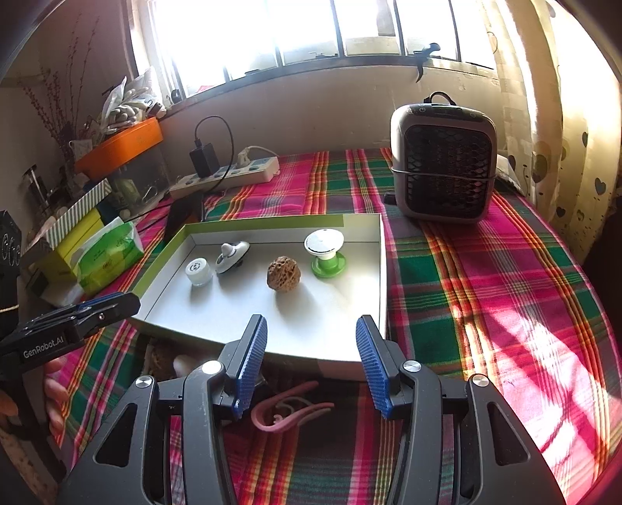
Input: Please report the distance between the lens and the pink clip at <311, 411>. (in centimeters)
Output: Its depth is about 12.3 centimeters.
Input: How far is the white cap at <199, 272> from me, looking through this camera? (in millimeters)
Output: Its depth is about 230 millimeters.
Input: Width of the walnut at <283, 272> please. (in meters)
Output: Approximately 0.029 meters.
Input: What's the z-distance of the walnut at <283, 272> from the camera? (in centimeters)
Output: Depth: 20.0 centimeters.
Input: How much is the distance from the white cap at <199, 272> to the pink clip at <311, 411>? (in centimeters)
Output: Estimated: 17.6 centimeters.
